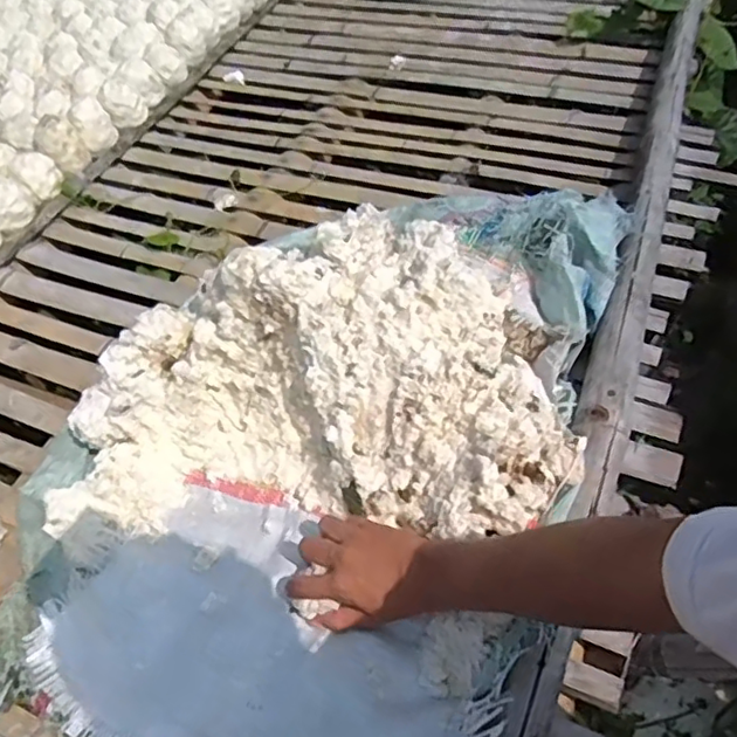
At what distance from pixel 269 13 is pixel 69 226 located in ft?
2.769

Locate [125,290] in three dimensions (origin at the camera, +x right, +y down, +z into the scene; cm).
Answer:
(-37.8, -12.1, 106.4)

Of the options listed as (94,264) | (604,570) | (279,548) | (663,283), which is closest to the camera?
(604,570)

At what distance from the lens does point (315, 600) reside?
25.20 inches

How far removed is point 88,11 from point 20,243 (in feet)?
2.439

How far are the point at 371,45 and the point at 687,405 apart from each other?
1.184m

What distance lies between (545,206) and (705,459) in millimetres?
1106

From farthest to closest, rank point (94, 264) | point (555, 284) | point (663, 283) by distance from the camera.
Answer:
point (94, 264) > point (663, 283) > point (555, 284)

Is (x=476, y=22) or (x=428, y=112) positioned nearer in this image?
(x=428, y=112)

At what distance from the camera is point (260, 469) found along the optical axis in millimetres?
789

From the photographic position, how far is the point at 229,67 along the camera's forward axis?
5.009 ft

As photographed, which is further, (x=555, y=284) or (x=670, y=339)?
(x=670, y=339)

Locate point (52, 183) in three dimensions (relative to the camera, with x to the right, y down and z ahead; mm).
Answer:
(-565, -331, 1219)

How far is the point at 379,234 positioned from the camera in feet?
2.701

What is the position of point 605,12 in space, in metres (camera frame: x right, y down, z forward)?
(0.501, -0.753, 1.442)

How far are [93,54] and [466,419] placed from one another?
126.0 cm

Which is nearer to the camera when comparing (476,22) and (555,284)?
(555,284)

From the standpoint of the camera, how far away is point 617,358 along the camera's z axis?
77.0 cm

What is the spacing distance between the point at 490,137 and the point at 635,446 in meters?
0.684

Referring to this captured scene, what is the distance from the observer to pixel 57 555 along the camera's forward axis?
0.688 meters

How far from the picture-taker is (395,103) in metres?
1.357

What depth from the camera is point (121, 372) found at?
2.541ft

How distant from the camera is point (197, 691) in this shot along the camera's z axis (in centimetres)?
63.1
